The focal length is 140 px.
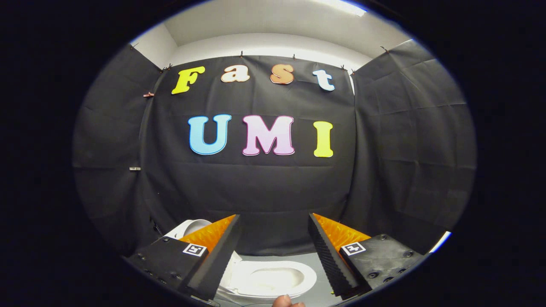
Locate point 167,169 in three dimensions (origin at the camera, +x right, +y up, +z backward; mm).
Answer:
(-798, -90, -794)

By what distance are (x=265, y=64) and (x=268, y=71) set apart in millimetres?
104

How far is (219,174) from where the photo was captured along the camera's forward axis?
2.783ft

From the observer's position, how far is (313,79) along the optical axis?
99.1cm

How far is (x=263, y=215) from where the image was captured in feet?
2.93

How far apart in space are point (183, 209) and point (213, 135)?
2.263 feet

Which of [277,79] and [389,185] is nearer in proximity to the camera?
[389,185]

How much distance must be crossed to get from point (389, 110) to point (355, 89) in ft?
1.57

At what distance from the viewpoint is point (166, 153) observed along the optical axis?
78.9cm

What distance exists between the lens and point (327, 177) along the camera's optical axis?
38.72 inches

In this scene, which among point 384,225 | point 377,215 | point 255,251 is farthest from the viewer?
point 255,251

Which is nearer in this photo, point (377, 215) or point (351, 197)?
point (377, 215)

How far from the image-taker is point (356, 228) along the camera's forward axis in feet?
2.97

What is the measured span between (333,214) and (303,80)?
51.66 inches

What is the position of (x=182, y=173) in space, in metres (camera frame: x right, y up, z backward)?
(-0.648, -0.116, -0.808)

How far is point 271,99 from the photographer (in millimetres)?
934

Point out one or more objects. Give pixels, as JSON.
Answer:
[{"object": "bright light strip", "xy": [346, 7]}, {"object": "toilet lid", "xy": [232, 274]}]

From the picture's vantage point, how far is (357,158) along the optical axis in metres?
1.01
